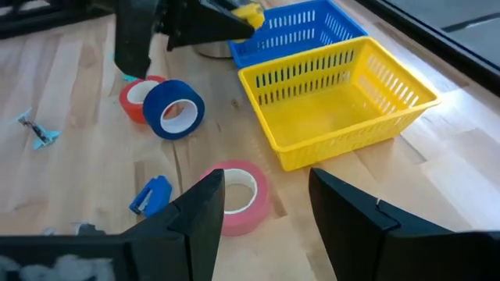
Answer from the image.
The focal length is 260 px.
In OpenGL-style texture coordinates with v = 0 at the bottom of the image, which has the greater v, the blue tape roll at (173, 92) or the pink tape roll at (244, 174)? Format: JSON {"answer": "the blue tape roll"}
Nudging the blue tape roll at (173, 92) so it sits nearer the image's vertical centre line means moving it which way, right or left? Format: JSON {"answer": "right"}
